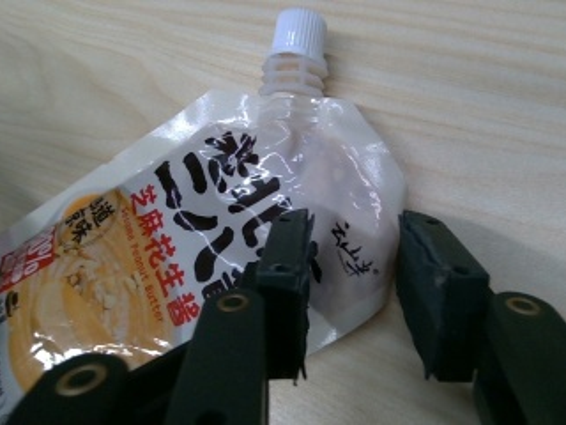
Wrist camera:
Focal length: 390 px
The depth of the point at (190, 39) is 6.4 in.
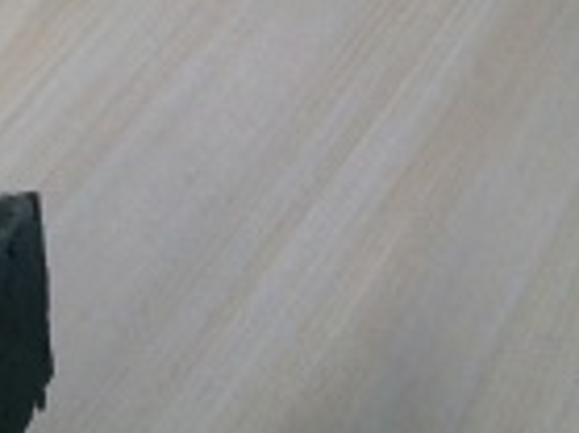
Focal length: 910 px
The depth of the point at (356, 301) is 6.5 in.
